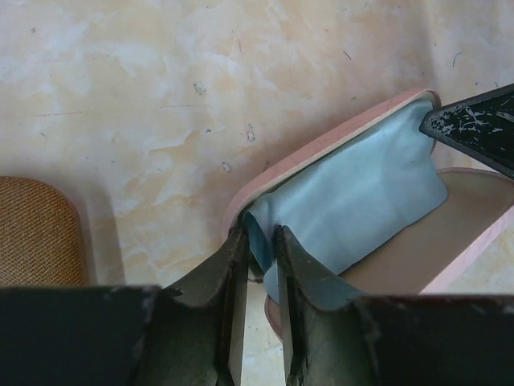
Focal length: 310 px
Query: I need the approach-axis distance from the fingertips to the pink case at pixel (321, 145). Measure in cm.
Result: 4.4 centimetres
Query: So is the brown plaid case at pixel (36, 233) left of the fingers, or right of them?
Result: left
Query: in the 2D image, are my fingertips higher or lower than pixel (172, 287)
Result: higher
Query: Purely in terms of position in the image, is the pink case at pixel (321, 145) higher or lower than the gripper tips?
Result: higher
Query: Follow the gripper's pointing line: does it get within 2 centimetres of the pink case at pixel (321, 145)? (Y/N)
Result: N
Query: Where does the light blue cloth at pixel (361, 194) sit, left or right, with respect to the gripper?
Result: right
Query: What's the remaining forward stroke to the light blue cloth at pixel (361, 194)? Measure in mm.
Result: 40 millimetres
